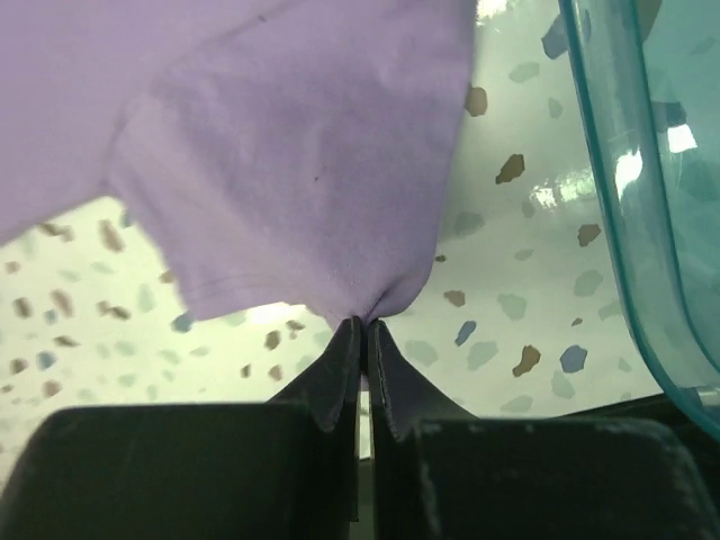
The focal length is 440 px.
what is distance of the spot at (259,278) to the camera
24.6 cm
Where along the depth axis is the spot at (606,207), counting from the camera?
18.6 cm
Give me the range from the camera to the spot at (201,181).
22.5 cm
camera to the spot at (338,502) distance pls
6.2 cm
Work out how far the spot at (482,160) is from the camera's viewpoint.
19.5 cm
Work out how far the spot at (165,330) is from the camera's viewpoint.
28.1 cm
